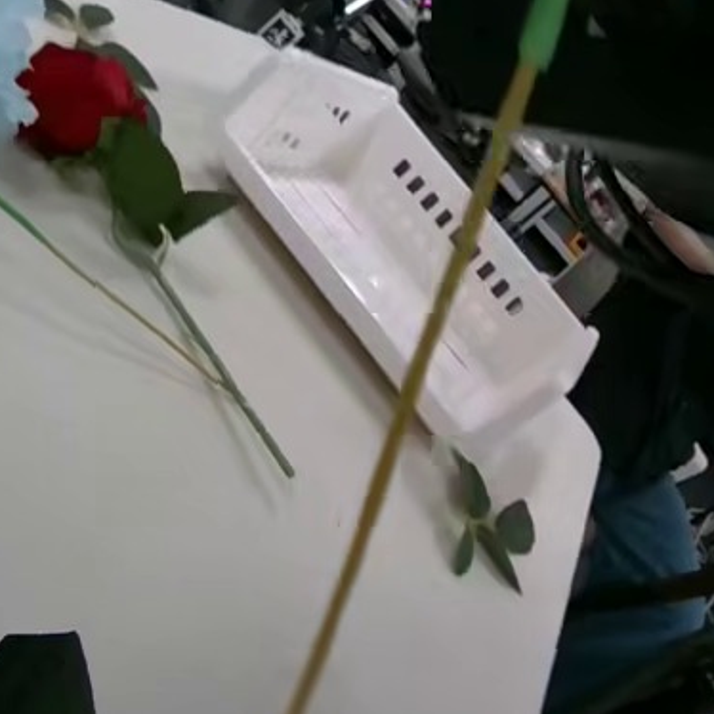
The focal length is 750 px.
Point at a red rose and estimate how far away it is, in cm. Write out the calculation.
Location: (71, 96)
Opposite edges: (83, 50), (83, 153)
Apparent size = 153 - 50 = 103 px
True size ≈ 6.2 cm
Depth = focal length · true size / apparent size = 750 · 6.2 / 103 = 45.1 cm
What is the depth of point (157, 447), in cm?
38.4
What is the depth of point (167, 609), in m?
0.324
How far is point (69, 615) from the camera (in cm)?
28.9
